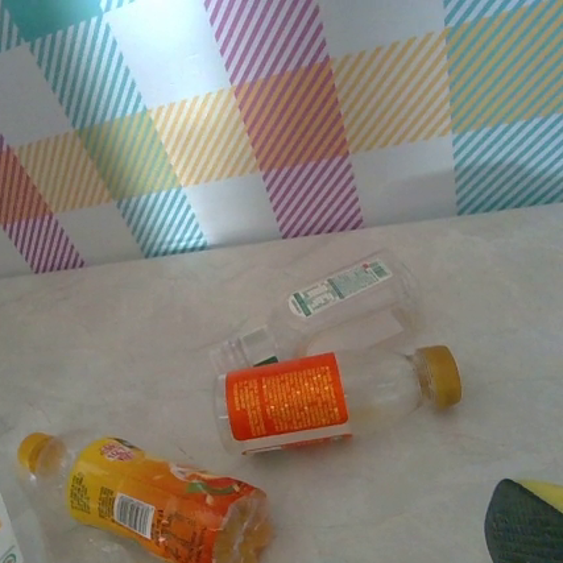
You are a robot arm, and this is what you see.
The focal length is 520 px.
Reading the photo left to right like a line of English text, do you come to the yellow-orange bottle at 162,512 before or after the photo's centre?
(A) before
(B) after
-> A
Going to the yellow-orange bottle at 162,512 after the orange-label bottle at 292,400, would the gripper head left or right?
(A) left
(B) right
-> A
